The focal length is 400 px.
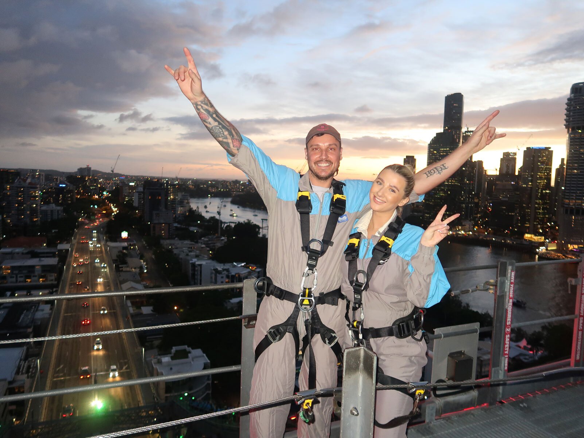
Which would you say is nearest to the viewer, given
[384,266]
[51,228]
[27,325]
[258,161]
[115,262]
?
[384,266]

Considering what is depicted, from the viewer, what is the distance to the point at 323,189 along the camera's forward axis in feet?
6.50

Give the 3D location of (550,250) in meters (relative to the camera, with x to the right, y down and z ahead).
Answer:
(32.68, 4.04, 50.37)

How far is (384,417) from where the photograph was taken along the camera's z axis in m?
1.67

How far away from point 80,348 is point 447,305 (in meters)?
21.9

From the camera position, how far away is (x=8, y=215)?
58433 millimetres

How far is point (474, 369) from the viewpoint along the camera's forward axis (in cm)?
242

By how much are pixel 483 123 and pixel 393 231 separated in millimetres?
1123

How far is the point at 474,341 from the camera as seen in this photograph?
2475 mm

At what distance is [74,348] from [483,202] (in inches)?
2316

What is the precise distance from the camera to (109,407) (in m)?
15.4

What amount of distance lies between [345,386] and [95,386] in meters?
1.26

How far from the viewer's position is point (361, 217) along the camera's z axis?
1.96 meters

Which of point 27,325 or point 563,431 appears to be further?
point 27,325

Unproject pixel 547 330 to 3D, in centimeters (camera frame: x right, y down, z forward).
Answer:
(1406, 612, 2193)

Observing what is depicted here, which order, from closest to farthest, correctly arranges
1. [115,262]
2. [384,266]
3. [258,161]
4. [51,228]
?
[384,266] < [258,161] < [115,262] < [51,228]

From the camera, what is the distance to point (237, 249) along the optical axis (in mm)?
39766

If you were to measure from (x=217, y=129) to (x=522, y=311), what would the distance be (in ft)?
100.0

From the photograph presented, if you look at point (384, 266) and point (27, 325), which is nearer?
point (384, 266)

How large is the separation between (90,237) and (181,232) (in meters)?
14.2

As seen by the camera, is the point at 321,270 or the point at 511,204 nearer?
the point at 321,270

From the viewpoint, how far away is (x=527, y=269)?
39.1 metres

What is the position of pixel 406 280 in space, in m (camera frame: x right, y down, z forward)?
(0.48, 0.26, 1.67)
